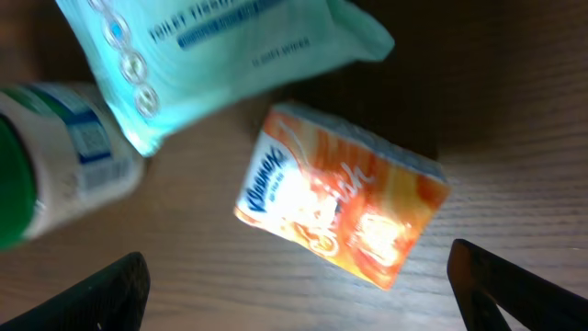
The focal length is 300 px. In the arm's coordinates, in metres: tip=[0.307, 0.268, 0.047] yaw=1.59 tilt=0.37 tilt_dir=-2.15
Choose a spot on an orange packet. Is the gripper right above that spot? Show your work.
Orange packet: at (342, 192)
Where the gripper would land: (311, 237)
Gap right in the image ≈ 0.011 m
Gap up in the image ≈ 0.021 m
Image right, in the arm's axes = (cos(yaw), sin(yaw)) = (cos(1.59), sin(1.59)) = (-0.019, 1.000)
Image up, in the arm's axes = (-sin(yaw), cos(yaw)) = (-1.000, -0.019)
Move = gap right · image right + gap up · image up = 0.011 · (-0.019, 1.000) + 0.021 · (-1.000, -0.019) = (-0.021, 0.011) m
Target = tip + move = (0.307, 0.268) + (-0.021, 0.011) = (0.286, 0.279) m
Distance to move = √((-0.021)² + 0.011²) = 0.024 m
Lined up (within 0.02 m)? 0.024 ≥ 0.02, so no
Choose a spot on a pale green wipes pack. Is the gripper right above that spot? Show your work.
Pale green wipes pack: at (185, 55)
Where the gripper would land: (311, 237)
Gap right in the image ≈ -0.053 m
Gap up in the image ≈ 0.071 m
Image right, in the arm's axes = (cos(yaw), sin(yaw)) = (cos(1.59), sin(1.59)) = (-0.019, 1.000)
Image up, in the arm's axes = (-sin(yaw), cos(yaw)) = (-1.000, -0.019)
Move = gap right · image right + gap up · image up = -0.053 · (-0.019, 1.000) + 0.071 · (-1.000, -0.019) = (-0.070, -0.054) m
Target = tip + move = (0.307, 0.268) + (-0.070, -0.054) = (0.237, 0.214) m
Distance to move = √((-0.070)² + (-0.054)²) = 0.088 m
Lined up (within 0.02 m)? 0.088 ≥ 0.02, so no
